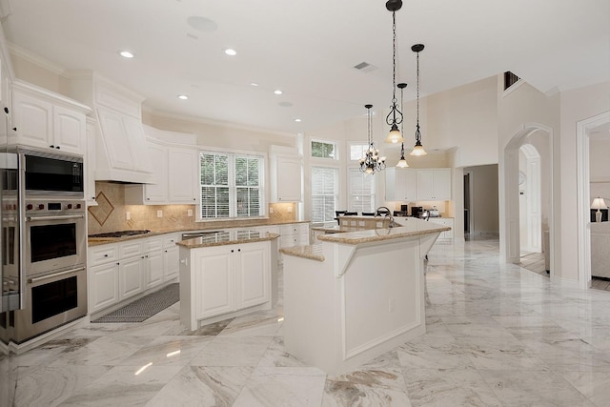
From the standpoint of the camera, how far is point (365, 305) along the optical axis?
2.63 metres

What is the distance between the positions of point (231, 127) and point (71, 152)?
3793mm

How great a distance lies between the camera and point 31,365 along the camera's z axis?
273cm

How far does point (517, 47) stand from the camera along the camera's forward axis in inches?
142

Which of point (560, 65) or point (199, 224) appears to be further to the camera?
point (199, 224)

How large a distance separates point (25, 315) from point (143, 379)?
142cm

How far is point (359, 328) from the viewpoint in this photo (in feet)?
8.52

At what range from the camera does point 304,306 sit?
269 centimetres

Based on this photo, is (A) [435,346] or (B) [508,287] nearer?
(A) [435,346]

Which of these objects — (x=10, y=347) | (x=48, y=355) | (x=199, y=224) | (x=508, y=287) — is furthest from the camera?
(x=199, y=224)

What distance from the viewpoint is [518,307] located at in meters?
4.00

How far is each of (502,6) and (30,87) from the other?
173 inches

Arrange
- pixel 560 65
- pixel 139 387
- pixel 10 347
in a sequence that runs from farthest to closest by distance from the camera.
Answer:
1. pixel 560 65
2. pixel 139 387
3. pixel 10 347

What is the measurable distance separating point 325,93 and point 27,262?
4.25 m

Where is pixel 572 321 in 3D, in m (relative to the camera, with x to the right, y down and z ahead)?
(2.87, 1.27, 3.50)

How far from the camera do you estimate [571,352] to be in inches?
110

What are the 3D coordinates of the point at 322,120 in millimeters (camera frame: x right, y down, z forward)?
(367, -1727, 6797)

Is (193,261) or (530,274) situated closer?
(193,261)

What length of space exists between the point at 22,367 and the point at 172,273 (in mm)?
2650

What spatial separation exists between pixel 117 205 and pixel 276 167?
3327 millimetres

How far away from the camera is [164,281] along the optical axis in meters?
5.11

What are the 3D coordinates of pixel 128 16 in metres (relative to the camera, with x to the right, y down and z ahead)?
(-1.62, -1.71, 2.99)

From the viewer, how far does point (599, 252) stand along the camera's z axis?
5.13m
